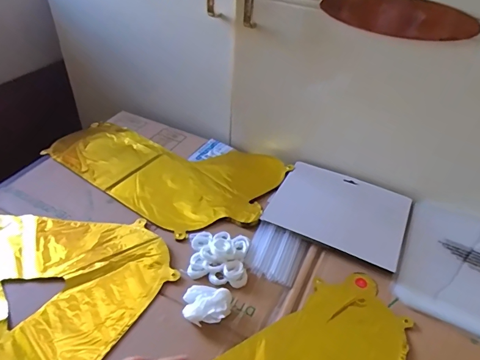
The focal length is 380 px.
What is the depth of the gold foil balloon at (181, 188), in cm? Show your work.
Opposite edges: (41, 152), (259, 196)
Physical size ≈ 38.5 cm
Apparent size = √((259 − 41)² + (196 − 152)²) = 222 px
Distance = focal length × physical size ÷ apparent size = 380 × 38.5 ÷ 222 = 65.9 cm
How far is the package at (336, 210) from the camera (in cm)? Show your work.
Opposite edges: (277, 190), (403, 240)
Physical size ≈ 20.8 cm
Apparent size = √((403 − 277)² + (240 − 190)²) = 136 px
Distance = focal length × physical size ÷ apparent size = 380 × 20.8 ÷ 136 = 58.1 cm
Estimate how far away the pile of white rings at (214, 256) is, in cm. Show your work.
Opposite edges: (186, 270), (246, 271)
Physical size ≈ 7.9 cm
Apparent size = √((246 − 186)² + (271 − 270)²) = 60 px
Distance = focal length × physical size ÷ apparent size = 380 × 7.9 ÷ 60 = 50.0 cm
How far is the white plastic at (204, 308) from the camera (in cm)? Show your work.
Opposite edges: (182, 298), (232, 298)
Physical size ≈ 5.8 cm
Apparent size = 232 − 182 = 50 px
Distance = focal length × physical size ÷ apparent size = 380 × 5.8 ÷ 50 = 44.1 cm
